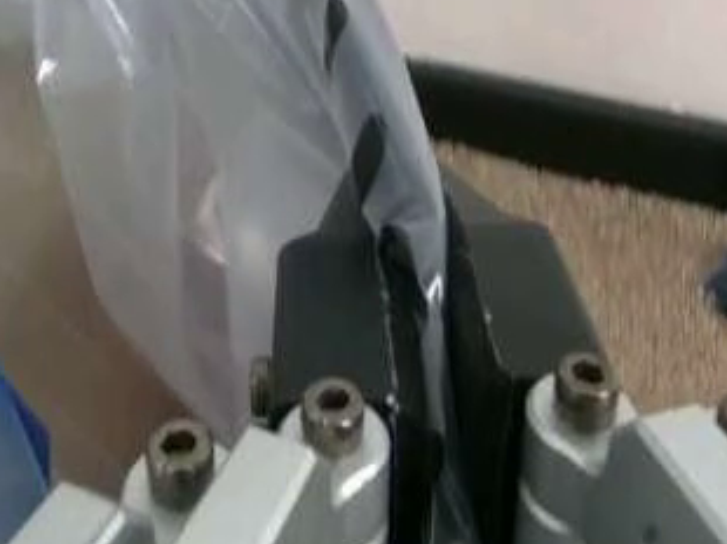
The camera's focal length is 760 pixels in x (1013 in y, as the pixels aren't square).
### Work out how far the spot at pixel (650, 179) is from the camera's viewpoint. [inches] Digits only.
19.8

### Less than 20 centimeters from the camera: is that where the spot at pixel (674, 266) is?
No

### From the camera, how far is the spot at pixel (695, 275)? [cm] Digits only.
47.8

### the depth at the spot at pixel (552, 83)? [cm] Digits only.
49.7

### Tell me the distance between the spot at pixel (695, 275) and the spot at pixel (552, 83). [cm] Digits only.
12.3

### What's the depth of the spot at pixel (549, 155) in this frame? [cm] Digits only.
52.2

